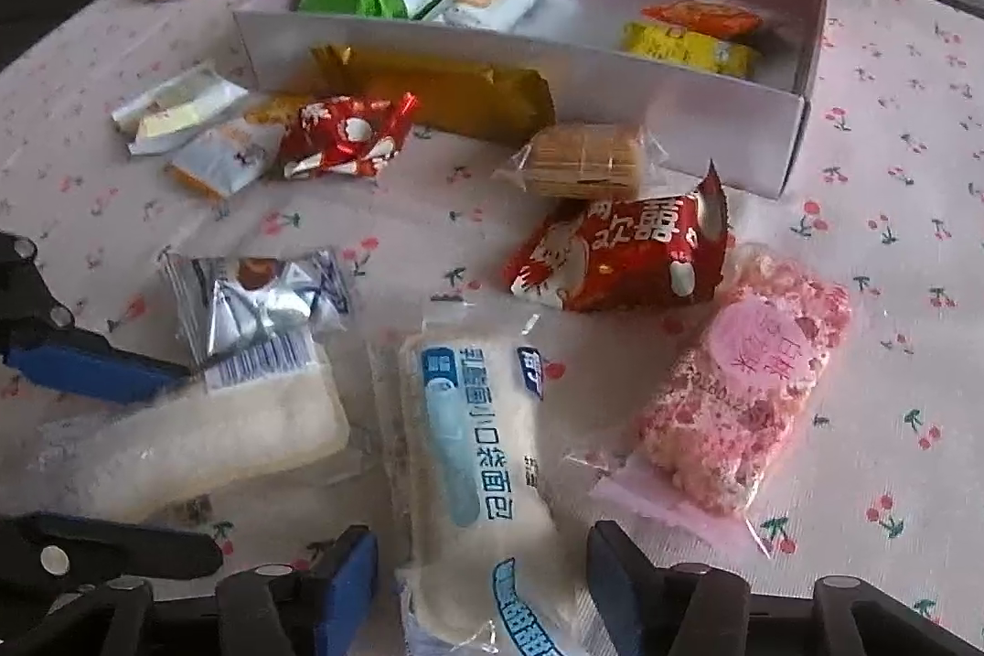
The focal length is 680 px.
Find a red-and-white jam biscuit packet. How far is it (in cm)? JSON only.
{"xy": [657, 252], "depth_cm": 17.9}
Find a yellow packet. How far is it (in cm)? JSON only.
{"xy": [662, 42], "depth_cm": 25.2}
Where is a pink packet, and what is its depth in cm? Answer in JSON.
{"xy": [712, 430], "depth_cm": 15.6}
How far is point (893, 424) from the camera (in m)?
0.175
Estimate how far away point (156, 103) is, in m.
0.303
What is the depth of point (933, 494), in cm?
16.1
